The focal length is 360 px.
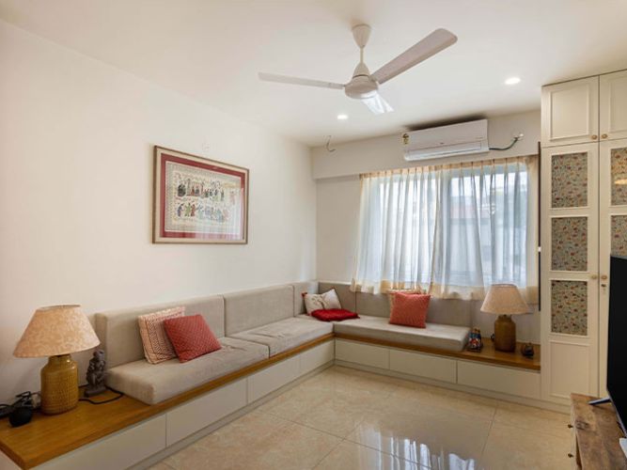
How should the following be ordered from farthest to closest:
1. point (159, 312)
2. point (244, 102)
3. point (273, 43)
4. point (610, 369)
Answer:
point (244, 102) → point (159, 312) → point (273, 43) → point (610, 369)

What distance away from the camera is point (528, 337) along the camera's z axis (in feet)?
12.7

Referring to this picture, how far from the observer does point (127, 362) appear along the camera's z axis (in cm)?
280

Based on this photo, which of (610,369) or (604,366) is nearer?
(610,369)

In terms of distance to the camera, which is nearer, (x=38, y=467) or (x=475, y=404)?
(x=38, y=467)

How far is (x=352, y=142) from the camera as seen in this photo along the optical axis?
4993 mm

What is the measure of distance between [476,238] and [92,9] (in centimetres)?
400

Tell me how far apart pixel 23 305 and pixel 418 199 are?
402 cm

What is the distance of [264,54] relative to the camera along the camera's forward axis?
2663 millimetres

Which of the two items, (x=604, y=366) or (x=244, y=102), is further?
(x=244, y=102)

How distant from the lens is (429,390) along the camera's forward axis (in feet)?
11.8

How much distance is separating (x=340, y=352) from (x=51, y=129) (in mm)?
3497

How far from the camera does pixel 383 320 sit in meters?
4.54

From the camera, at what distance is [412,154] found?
4.28m

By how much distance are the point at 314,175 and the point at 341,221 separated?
79 cm

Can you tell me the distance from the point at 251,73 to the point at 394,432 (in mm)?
3095

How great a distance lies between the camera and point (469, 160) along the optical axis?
163 inches

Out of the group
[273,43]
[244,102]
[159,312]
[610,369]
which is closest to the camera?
[610,369]

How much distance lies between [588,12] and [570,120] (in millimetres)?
1118

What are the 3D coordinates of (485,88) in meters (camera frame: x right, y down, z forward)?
(1.55, -1.32, 3.24)

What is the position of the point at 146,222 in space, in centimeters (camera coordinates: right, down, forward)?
(-146, -11, 316)

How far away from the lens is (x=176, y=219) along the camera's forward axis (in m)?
3.39

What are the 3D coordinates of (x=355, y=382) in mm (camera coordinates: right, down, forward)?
(450, 1559, 3817)
